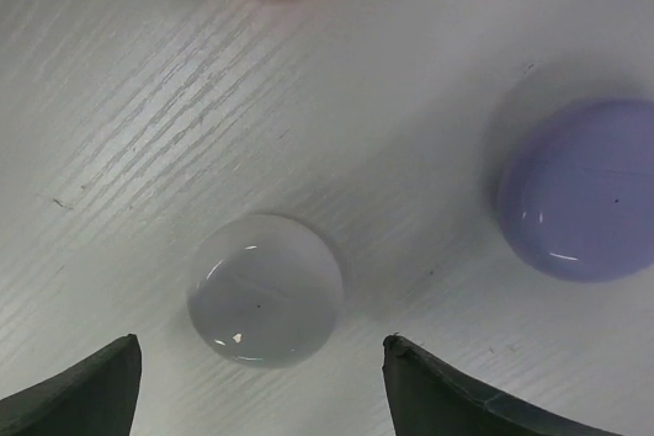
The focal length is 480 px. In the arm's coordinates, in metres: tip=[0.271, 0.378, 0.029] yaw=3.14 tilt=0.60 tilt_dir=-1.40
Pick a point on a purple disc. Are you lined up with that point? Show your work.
Purple disc: pixel (580, 190)
Spot straight below the gripper: (261, 345)
Gap right in the image ≈ 0.083 m
Gap up in the image ≈ 0.049 m
Image right, in the arm's axes = (cos(yaw), sin(yaw)) = (cos(3.14), sin(3.14)) = (-1.000, 0.002)
Image up, in the arm's axes = (-sin(yaw), cos(yaw)) = (-0.002, -1.000)
Move = gap right * image right + gap up * image up = 0.083 * (-1.000, 0.002) + 0.049 * (-0.002, -1.000) = (-0.083, -0.049) m
Target = tip + move = (0.271, 0.378) + (-0.083, -0.049) = (0.188, 0.329) m
Length of the move = sqrt((-0.083)^2 + (-0.049)^2) = 0.096 m
Lined up (within 0.02 m)? 0.096 >= 0.02, so no
